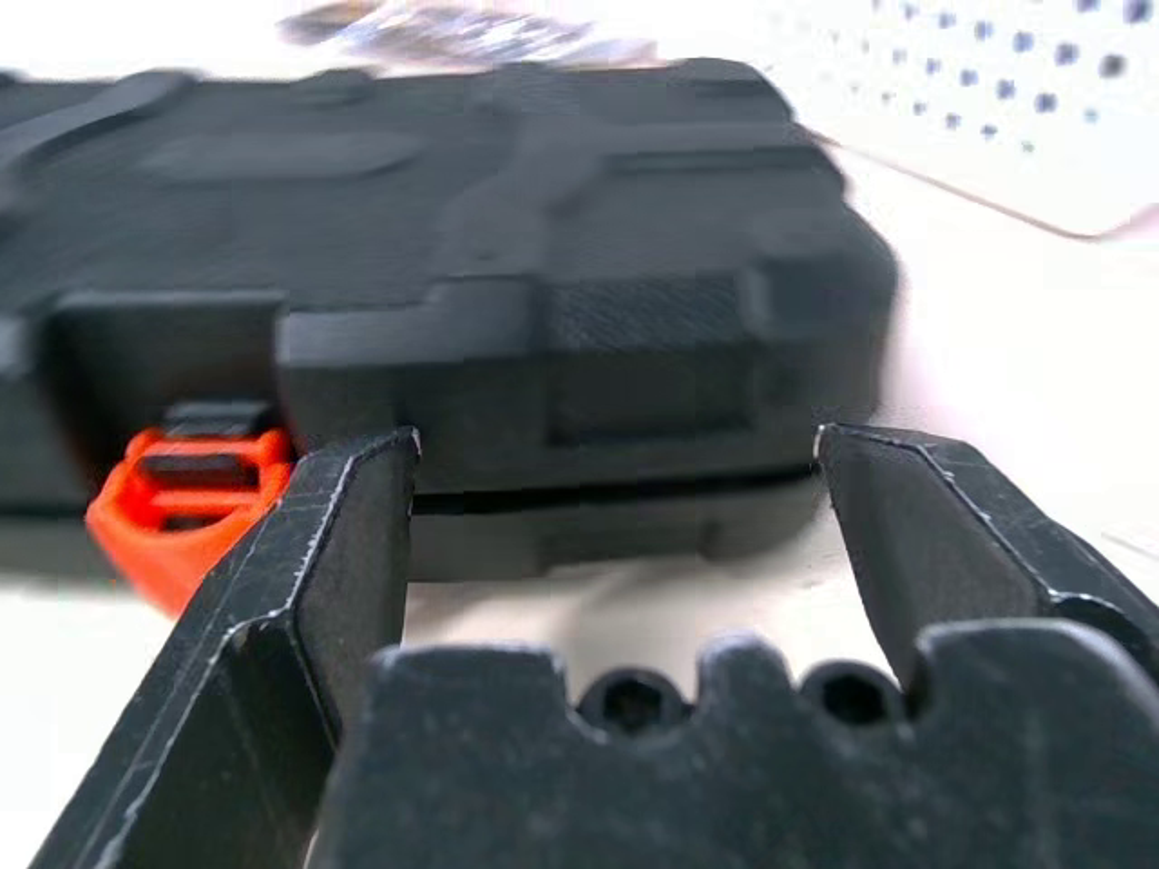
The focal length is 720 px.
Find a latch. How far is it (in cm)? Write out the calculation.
Location: (183, 496)
Edge pixels: (120, 569), (236, 434)
Span in the image = sqrt((236 - 120)^2 + (569 - 434)^2) = 178 px
True span ≈ 2.8 cm
Distance from the camera = focal length * true span / span in the image = 720 * 2.8 / 178 = 11.3 cm
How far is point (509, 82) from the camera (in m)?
0.188
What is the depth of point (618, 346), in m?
0.105
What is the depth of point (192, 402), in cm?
11.4
